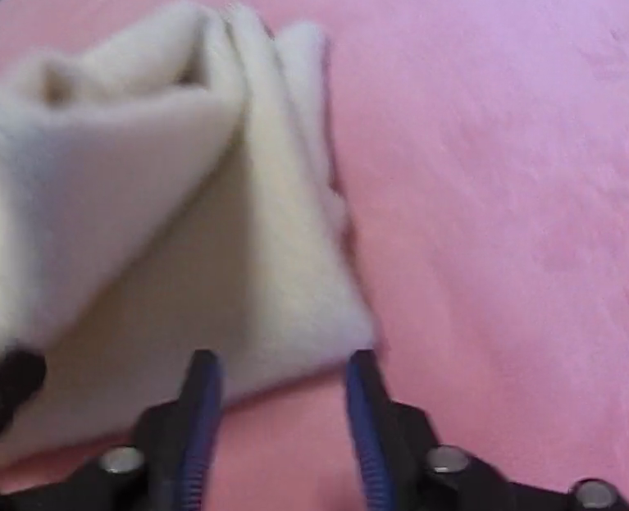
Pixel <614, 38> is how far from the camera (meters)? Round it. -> 0.23
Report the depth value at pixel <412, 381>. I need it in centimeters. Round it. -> 18
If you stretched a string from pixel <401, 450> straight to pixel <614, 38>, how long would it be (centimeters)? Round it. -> 26
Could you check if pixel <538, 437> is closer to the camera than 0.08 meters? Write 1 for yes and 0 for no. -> 0
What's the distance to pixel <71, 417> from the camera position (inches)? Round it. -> 8
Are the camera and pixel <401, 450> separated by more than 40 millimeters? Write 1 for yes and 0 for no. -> 1
